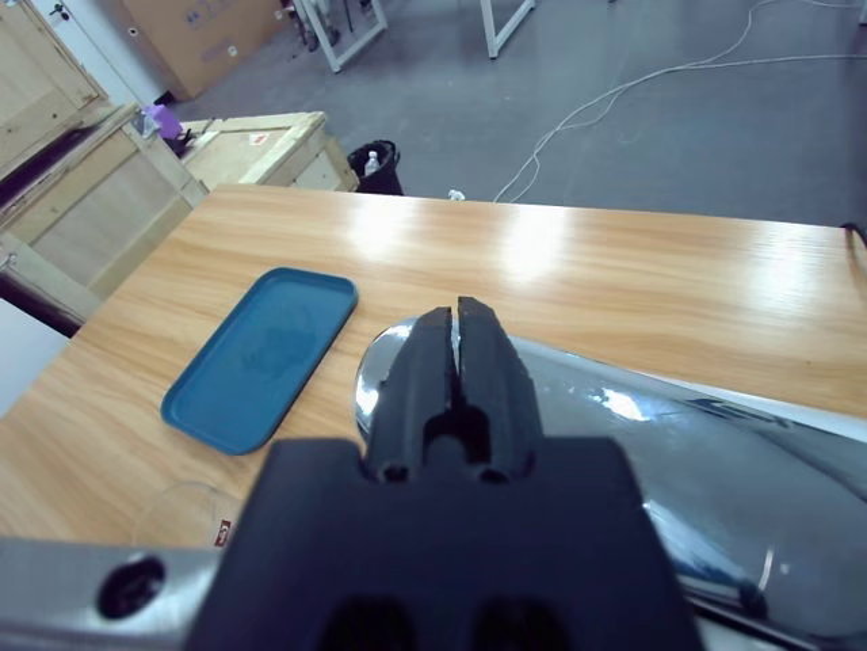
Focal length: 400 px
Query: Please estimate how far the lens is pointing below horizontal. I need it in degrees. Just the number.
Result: 50
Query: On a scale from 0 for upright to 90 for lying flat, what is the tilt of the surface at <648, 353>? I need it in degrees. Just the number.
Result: 90
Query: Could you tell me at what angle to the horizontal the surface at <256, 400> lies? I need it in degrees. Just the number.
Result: 1
